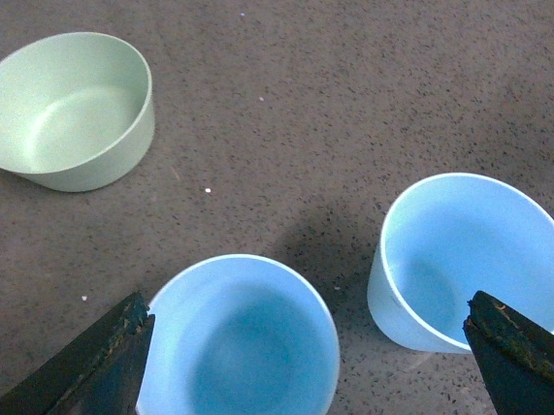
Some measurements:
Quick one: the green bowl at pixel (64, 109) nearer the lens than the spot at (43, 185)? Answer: no
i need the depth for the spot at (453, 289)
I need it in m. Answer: 0.223
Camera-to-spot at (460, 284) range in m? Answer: 0.219
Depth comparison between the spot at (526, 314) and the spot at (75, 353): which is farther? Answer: spot at (526, 314)
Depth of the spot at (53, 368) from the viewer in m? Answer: 0.069
